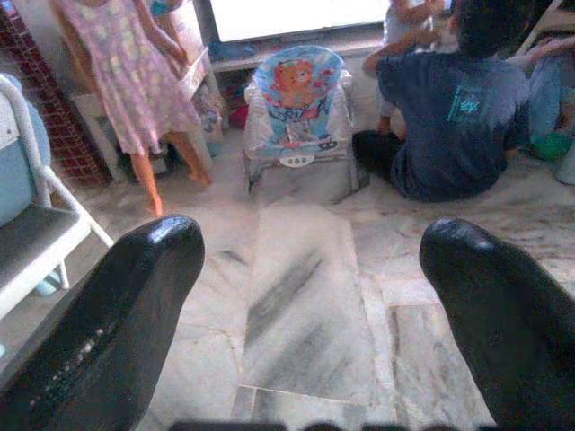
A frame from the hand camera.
Question: which is nearer, the spot at pixel (199, 60) or the spot at pixel (171, 327)
Options: the spot at pixel (199, 60) | the spot at pixel (171, 327)
Answer: the spot at pixel (171, 327)

Question: is the spot at pixel (397, 98) closer than 72 centimetres to the camera
Options: Yes | No
Answer: No

Question: Estimate how far from the lens the spot at pixel (27, 180) is.
Options: 77 centimetres | 43 centimetres
Answer: 77 centimetres

Question: Need depth of the spot at pixel (188, 393) from the camera.
Options: 85 centimetres | 186 centimetres
Answer: 85 centimetres

Question: What's the as-the-crow-flies distance from the spot at pixel (188, 393) to the spot at pixel (199, 60)?
Options: 259 centimetres | 131 centimetres
Answer: 131 centimetres

